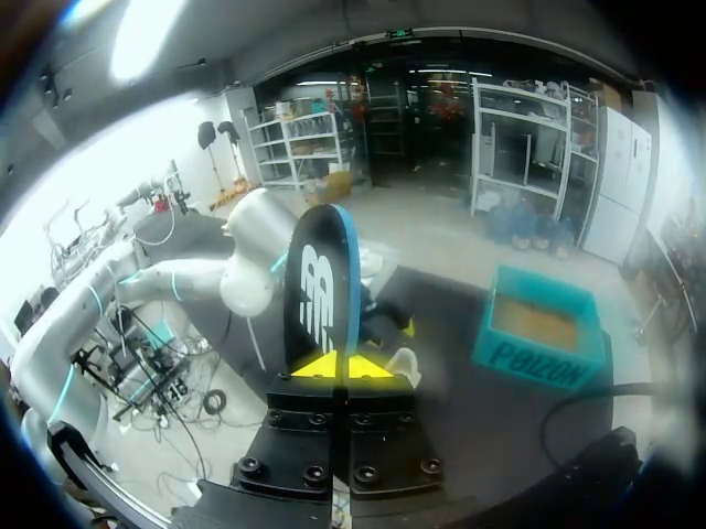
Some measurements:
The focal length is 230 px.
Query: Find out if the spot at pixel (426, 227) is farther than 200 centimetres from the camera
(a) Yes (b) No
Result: (a)
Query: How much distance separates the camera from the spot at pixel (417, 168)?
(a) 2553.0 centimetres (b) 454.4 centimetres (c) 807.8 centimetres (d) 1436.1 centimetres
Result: (b)
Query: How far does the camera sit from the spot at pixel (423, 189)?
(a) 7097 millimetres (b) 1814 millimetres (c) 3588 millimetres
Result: (c)
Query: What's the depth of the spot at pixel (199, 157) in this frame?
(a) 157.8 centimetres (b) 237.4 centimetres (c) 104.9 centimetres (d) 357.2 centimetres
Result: (d)
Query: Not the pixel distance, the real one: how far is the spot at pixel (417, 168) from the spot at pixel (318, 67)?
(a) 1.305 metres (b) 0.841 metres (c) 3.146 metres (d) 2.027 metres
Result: (c)
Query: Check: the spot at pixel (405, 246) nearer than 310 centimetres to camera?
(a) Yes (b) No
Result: (a)
